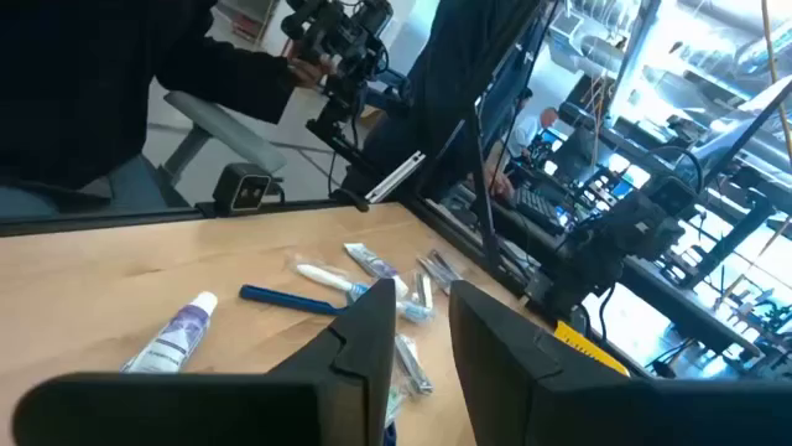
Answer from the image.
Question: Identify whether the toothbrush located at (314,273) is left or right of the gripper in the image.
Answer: left

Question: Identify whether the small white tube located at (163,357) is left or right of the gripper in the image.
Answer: left

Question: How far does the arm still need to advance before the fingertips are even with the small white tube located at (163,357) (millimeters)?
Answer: 94 millimeters

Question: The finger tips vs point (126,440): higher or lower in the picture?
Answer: higher

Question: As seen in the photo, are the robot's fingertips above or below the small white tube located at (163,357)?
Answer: above

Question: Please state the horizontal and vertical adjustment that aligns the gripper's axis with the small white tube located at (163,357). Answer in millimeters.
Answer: left: 145 millimeters and down: 98 millimeters

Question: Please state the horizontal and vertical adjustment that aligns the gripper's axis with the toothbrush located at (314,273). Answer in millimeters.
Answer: left: 92 millimeters and down: 136 millimeters

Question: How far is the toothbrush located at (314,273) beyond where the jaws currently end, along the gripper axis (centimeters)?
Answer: 27.5 centimeters

